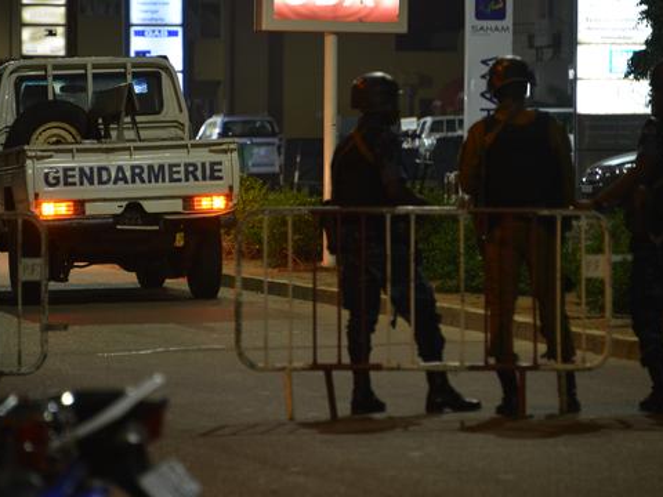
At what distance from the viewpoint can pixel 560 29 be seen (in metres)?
54.8

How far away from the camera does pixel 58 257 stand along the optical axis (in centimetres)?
1861

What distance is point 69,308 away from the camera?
18723 mm

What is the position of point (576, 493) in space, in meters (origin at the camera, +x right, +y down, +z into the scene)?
(0.99, 0.99, 8.71)

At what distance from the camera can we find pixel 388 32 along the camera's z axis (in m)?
22.8

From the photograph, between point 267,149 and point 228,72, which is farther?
point 228,72

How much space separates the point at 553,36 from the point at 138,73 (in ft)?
114

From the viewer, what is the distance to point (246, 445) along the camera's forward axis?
1008 centimetres

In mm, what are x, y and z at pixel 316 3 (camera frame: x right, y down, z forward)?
(-151, -2553, 22407)

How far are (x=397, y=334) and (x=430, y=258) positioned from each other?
13.1 feet

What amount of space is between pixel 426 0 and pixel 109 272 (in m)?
56.2

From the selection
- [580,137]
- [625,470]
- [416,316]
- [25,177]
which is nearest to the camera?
[625,470]

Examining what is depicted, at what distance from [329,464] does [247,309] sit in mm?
9078

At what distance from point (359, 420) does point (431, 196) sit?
34.8ft

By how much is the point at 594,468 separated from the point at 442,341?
80.2 inches

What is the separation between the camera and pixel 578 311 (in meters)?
16.6

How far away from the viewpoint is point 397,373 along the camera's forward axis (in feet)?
43.9

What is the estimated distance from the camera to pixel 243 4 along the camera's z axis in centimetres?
7751

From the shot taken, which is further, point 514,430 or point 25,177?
point 25,177

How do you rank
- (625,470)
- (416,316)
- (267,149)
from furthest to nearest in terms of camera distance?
(267,149), (416,316), (625,470)

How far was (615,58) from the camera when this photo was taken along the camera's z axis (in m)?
35.4

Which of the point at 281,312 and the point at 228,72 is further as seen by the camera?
the point at 228,72

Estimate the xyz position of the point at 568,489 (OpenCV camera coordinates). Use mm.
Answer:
(970, 987, 8811)
